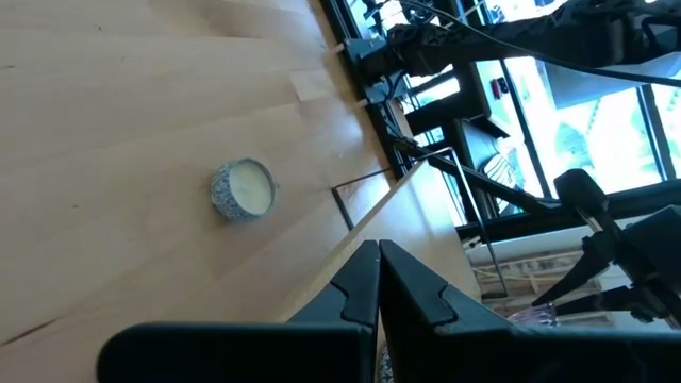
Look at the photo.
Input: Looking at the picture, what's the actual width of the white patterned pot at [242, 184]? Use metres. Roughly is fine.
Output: approximately 0.07 metres
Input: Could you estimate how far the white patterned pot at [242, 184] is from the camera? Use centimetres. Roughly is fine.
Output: approximately 33 centimetres
